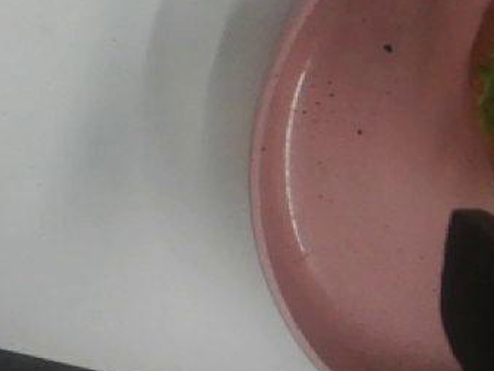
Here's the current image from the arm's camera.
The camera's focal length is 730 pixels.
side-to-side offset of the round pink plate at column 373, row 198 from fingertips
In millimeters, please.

right 79 mm

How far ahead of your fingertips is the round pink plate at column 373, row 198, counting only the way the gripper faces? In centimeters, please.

12.1 cm

